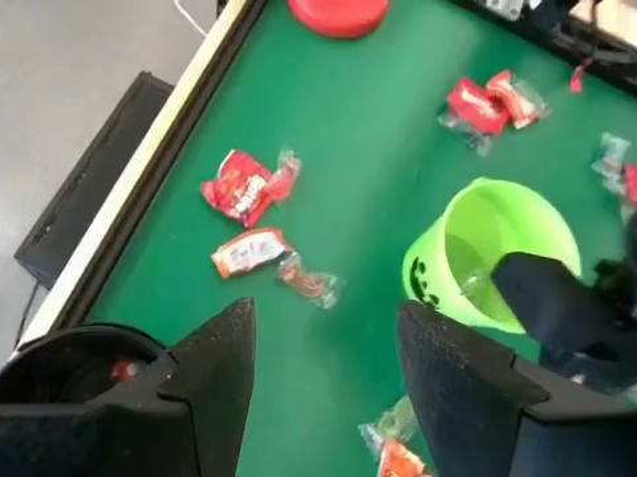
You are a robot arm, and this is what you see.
Question: The point at (337,310) is how far from the camera, in inches? Just the number.
Answer: 18.5

Question: Is the point at (301,58) more distant from the camera than 50 inches? Yes or no?
Answer: no

Question: I'd like the distance from the camera to the point at (470,233). Use inches. Just the number.
Answer: 20.9

Question: Distance of the point at (193,248) relative to the point at (11,155), in inches? Just the number.
Answer: 43.6

Question: I'd like to know how much farther the point at (11,155) is than the point at (471,365) from where the camera is. Use inches. Just the number.
Answer: 44.3

Question: i need the depth for the point at (604,323)
Use inches. Just the number.
Answer: 10.4

